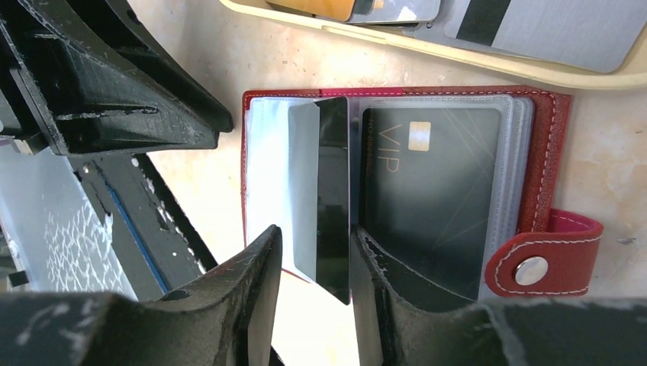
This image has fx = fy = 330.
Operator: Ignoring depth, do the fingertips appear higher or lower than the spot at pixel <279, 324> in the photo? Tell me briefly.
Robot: In the photo, the fingertips appear higher than the spot at pixel <279, 324>.
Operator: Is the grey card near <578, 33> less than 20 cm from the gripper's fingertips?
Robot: yes
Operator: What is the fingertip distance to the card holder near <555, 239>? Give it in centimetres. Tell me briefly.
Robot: Measured at the fingertips, my distance to the card holder near <555, 239> is 9.0 cm.
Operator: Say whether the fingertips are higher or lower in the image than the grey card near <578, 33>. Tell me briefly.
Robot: In the image, the fingertips appear lower than the grey card near <578, 33>.
